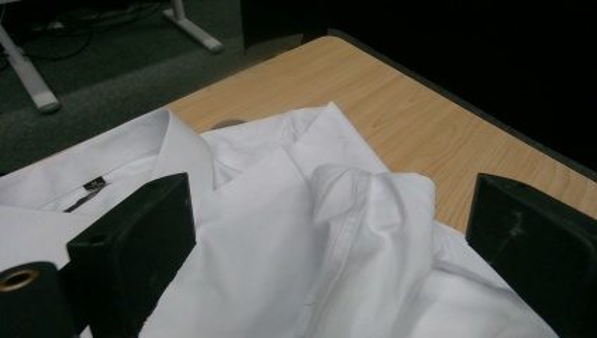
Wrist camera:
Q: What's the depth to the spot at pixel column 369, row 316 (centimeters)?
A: 17.0 cm.
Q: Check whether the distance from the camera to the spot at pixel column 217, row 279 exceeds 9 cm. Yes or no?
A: Yes.
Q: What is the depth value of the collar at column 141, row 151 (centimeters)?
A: 28.5 cm.
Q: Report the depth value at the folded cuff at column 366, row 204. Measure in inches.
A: 8.3 in.
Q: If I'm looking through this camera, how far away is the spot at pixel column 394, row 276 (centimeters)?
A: 18.4 cm.
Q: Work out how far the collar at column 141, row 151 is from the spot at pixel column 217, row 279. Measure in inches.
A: 5.9 in.
